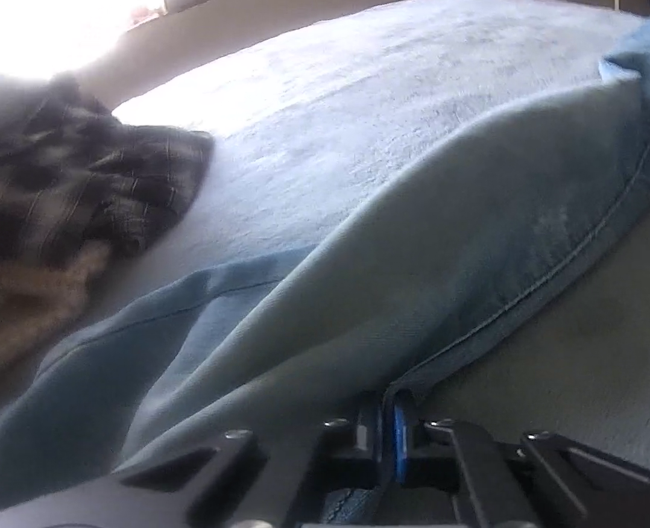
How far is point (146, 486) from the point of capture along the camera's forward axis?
7.4 cm

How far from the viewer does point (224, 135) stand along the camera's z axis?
0.50m

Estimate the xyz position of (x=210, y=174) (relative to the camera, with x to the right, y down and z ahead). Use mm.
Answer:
(-109, -85, 415)

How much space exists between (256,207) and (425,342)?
0.681 ft

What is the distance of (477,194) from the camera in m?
0.18

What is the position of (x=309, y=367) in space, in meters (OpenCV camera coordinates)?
(-0.006, 0.035, 0.150)

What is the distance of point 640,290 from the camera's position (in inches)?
7.08

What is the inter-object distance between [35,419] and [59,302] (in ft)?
0.38

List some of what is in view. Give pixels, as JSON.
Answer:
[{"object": "bed", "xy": [380, 64]}]

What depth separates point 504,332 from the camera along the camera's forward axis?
7.12 inches

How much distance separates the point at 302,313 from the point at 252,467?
8.0 cm

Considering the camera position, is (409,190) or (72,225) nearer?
(409,190)

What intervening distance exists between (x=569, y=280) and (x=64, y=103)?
43.8cm

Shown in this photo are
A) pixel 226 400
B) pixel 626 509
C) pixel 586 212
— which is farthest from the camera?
pixel 586 212

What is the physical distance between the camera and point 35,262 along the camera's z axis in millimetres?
262

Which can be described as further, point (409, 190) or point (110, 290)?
point (110, 290)

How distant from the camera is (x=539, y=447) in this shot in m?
0.08

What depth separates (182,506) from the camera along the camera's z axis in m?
0.07
